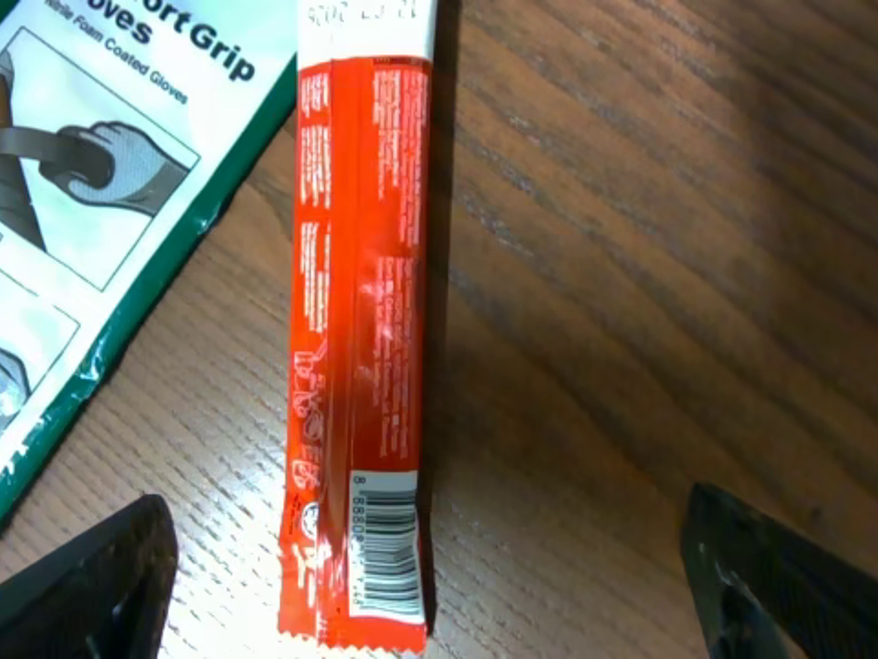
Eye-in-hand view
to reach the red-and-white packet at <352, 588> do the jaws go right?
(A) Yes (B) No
B
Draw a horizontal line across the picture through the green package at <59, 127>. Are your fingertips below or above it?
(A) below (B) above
A
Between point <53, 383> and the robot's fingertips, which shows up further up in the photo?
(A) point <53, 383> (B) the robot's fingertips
A
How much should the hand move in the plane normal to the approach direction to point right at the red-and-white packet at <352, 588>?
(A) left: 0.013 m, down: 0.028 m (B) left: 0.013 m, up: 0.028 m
A
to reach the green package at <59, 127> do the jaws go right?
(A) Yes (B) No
B
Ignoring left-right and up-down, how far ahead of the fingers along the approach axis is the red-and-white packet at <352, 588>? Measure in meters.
0.016 m
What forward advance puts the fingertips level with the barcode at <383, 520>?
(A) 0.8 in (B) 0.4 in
A
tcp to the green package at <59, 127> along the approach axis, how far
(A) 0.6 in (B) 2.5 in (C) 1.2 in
B
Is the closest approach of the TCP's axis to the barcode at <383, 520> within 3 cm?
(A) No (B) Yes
B
